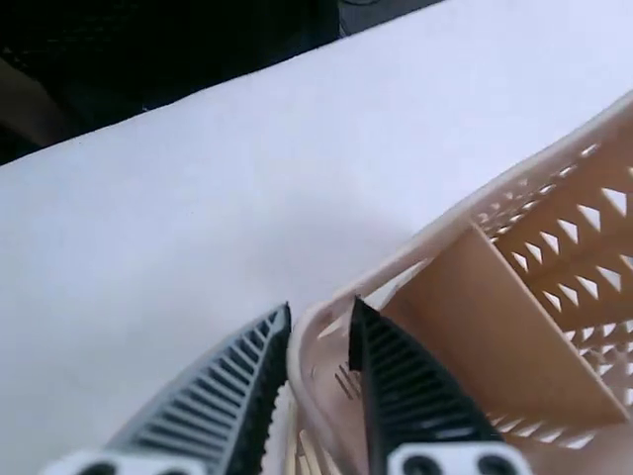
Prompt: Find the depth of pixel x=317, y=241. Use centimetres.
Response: 30.3

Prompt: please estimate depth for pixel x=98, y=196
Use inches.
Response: 12.9

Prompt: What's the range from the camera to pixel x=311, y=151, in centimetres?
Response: 32.5

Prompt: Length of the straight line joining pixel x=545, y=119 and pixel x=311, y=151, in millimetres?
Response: 168

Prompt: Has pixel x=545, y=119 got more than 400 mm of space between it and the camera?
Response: no

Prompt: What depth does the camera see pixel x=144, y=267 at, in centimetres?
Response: 30.7

